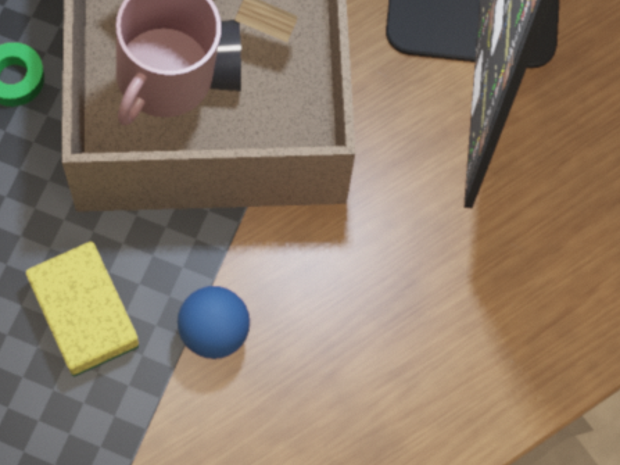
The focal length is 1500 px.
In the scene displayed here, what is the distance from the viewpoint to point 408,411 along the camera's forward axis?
4.501 feet

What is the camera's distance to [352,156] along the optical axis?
1332 mm

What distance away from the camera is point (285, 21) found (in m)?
1.425

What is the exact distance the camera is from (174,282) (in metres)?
1.405

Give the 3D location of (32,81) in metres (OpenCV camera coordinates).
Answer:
(-0.272, -0.148, 1.452)

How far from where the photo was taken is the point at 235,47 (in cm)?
141.4

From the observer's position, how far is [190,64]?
140.5 centimetres

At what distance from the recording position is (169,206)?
1423 mm

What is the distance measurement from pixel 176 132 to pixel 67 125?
0.512 ft

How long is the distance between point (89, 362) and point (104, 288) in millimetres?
71

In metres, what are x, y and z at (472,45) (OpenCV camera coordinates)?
(0.161, -0.186, 1.496)

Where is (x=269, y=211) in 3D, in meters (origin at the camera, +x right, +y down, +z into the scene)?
(-0.039, -0.020, 1.435)

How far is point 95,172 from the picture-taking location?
4.394 feet

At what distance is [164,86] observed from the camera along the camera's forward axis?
132.0 cm
